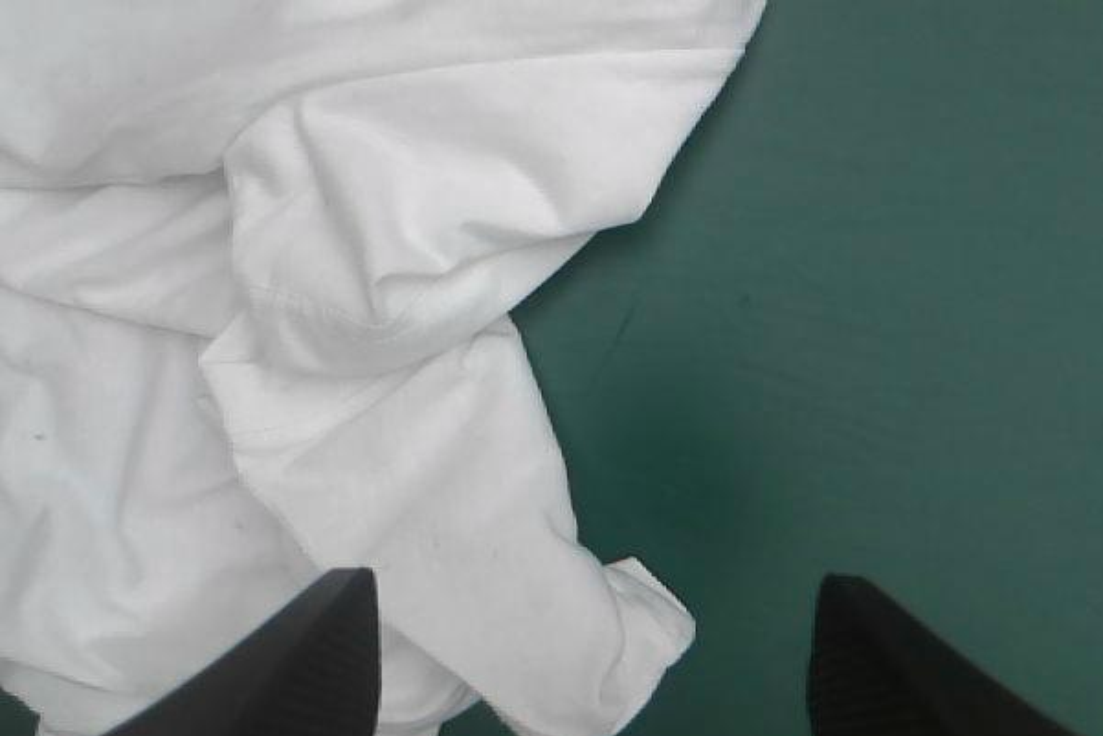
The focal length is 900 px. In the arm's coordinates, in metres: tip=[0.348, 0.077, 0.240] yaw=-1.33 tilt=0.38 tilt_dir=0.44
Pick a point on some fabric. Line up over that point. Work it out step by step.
Fabric: pixel (283, 211)
Going straight down, the gripper lands at: (627, 506)
Offset right in the picture: about -0.097 m
Offset up in the picture: about 0.084 m
Picture right, in the arm's axes = (cos(yaw), sin(yaw)) = (cos(-1.33), sin(-1.33)) = (0.238, -0.971)
Picture up, in the arm's axes = (-sin(yaw), cos(yaw)) = (0.971, 0.238)
Move = offset right * picture right + offset up * picture up = -0.097 * (0.238, -0.971) + 0.084 * (0.971, 0.238) = (0.058, 0.114) m
New position = tip + move = (0.348, 0.077) + (0.058, 0.114) = (0.406, 0.191) m
Length of the move = sqrt(0.058^2 + 0.114^2) = 0.128 m
Already lined up (within 0.02 m)? 0.128 >= 0.02, so no
